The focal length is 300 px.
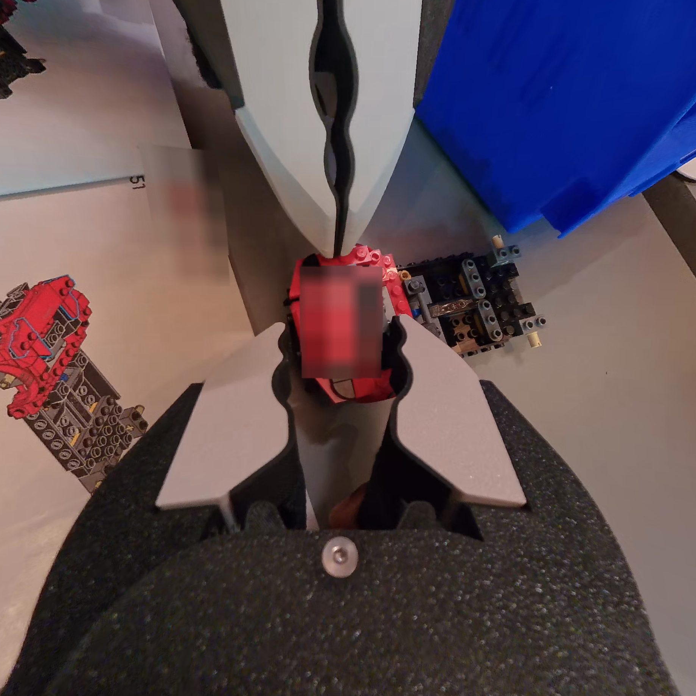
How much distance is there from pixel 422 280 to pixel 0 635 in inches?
8.38

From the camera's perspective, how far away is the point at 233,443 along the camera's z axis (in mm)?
73

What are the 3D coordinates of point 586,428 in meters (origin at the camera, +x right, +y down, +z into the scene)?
(0.130, 0.044, 0.168)

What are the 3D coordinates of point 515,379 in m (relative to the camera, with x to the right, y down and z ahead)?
(0.091, 0.017, 0.167)

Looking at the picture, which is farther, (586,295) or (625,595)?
(586,295)

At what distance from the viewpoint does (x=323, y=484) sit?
13.5 cm

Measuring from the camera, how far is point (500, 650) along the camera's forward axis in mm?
41

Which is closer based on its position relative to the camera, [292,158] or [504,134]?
[292,158]

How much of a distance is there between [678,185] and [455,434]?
1.011 ft

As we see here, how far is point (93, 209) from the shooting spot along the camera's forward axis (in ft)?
0.46

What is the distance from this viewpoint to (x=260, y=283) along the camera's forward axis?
0.15m

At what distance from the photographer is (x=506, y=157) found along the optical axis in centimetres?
14.8

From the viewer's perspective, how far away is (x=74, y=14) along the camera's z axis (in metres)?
0.16

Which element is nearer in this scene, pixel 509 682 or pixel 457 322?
pixel 509 682

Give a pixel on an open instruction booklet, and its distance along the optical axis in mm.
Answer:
[80, 297], 131 mm

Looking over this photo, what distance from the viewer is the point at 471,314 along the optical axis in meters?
0.17

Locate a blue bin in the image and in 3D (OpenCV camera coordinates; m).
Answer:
(552, 101), at (0.080, -0.097, 0.120)

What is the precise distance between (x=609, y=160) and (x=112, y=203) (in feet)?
0.70

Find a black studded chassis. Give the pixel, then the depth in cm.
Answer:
[473, 302], 16.3 cm

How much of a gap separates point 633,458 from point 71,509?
267mm
